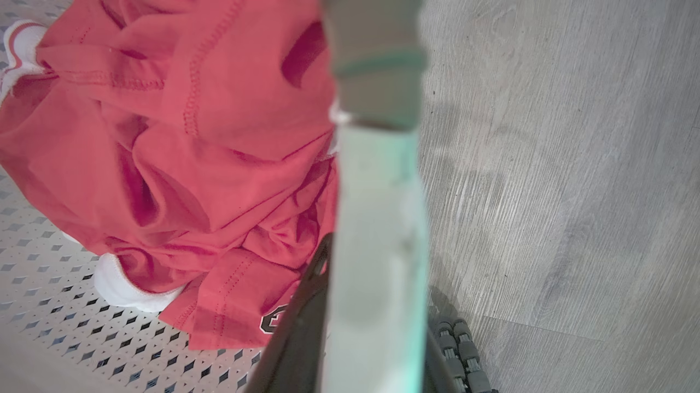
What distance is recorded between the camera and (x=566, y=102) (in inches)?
13.59

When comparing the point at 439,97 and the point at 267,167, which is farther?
the point at 439,97

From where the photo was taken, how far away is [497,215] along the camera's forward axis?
0.386 meters

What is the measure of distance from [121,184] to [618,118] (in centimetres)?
51.8

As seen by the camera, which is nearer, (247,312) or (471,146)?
(247,312)

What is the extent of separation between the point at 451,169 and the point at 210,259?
32.9 cm

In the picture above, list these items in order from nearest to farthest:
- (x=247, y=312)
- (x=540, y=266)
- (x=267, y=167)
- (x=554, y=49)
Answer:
(x=267, y=167) < (x=247, y=312) < (x=554, y=49) < (x=540, y=266)

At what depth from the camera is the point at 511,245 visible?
0.388 meters

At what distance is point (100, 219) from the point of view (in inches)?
5.68

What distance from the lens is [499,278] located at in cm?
39.5

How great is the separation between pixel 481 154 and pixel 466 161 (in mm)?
22

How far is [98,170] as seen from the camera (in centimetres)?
14.0

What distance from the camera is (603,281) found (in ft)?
1.205

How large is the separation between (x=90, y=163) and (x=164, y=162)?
4.9 centimetres

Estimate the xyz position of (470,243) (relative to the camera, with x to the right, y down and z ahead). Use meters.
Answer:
(0.179, 0.072, 0.396)

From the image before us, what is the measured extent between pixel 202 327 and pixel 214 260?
0.130 ft

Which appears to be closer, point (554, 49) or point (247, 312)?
point (247, 312)

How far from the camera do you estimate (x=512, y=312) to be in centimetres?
39.9

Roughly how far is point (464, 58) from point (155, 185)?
385 millimetres

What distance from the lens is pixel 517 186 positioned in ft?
1.224

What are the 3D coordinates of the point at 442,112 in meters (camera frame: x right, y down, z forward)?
(0.131, -0.115, 0.377)

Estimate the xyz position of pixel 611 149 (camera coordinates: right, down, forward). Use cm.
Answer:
(34.8, -5.8, 34.2)

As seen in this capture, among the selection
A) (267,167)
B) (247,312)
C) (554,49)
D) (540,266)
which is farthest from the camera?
(540,266)
